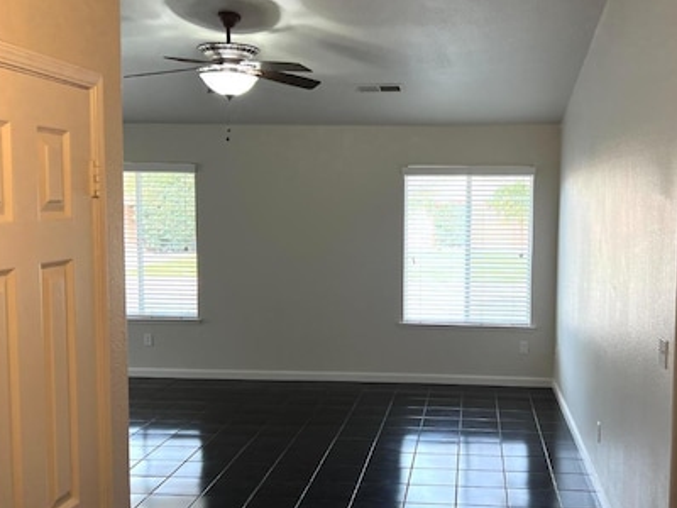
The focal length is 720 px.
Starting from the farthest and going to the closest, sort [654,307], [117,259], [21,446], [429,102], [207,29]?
[429,102] > [207,29] > [654,307] > [117,259] > [21,446]

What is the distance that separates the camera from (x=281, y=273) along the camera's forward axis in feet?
23.9

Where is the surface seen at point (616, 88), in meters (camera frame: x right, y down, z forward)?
(1.52, -0.90, 3.82)

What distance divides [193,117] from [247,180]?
78cm

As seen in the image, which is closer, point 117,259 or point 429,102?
point 117,259

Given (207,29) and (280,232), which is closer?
(207,29)

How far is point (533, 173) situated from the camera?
22.2 ft

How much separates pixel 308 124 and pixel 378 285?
5.64ft

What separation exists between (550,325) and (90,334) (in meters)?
5.65

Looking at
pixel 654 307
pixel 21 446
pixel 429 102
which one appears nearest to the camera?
pixel 21 446

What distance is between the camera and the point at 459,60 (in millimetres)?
5301

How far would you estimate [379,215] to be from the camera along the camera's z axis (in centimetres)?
709

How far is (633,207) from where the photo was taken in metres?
3.35

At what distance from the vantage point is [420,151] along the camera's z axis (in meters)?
7.00

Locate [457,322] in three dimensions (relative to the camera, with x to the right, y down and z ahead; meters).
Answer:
(1.19, 0.68, 7.04)

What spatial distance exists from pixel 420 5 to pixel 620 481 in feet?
9.81

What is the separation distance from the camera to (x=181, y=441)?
5474mm

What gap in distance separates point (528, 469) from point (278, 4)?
338 cm

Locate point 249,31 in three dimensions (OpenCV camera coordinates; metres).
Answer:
(-0.59, -1.49, 4.93)

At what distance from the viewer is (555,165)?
22.1 ft

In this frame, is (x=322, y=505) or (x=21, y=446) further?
(x=322, y=505)

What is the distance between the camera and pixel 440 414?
238 inches

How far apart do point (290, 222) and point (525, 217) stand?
7.62ft
